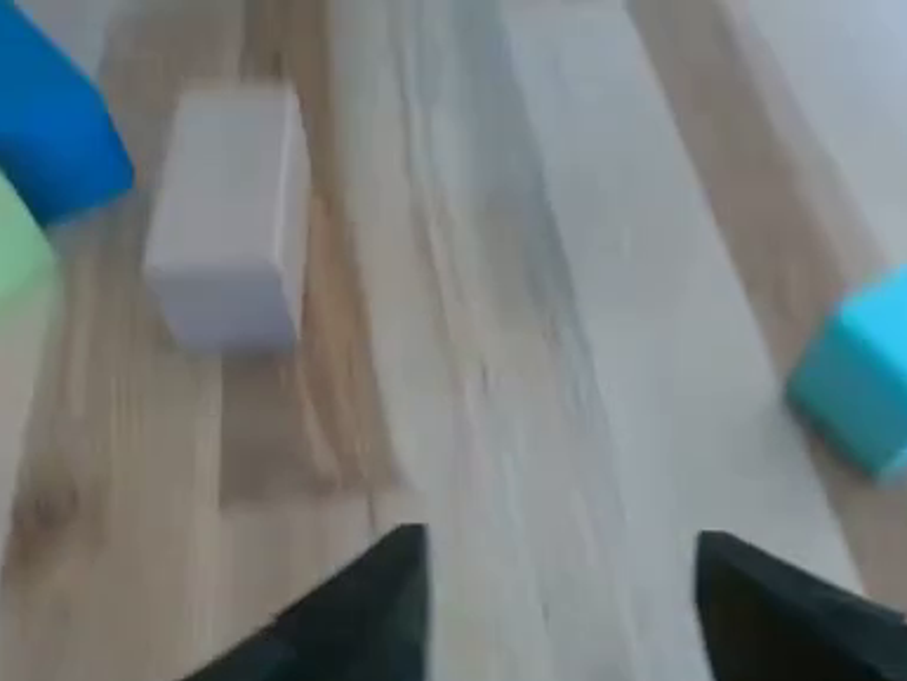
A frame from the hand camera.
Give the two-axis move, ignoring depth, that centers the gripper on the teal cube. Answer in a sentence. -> It needs 70 mm right and 14 mm up.
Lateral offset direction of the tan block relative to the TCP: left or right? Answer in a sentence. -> That's left.
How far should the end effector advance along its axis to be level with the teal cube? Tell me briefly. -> 52 mm in the pointing direction.
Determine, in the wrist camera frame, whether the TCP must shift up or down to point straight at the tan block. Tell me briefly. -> Up, as the camera sees it.
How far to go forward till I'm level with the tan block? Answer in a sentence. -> The tan block is 79 mm ahead.
